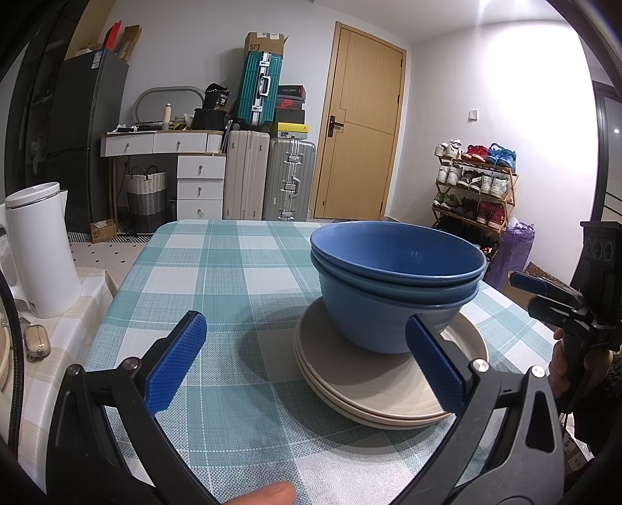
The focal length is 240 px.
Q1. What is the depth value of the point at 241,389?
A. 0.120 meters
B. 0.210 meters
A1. B

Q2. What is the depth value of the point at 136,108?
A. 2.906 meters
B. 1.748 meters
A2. B

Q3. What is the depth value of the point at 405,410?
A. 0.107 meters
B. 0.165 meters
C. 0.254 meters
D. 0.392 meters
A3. B

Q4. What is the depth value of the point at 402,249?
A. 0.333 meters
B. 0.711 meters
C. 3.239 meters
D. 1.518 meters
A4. A

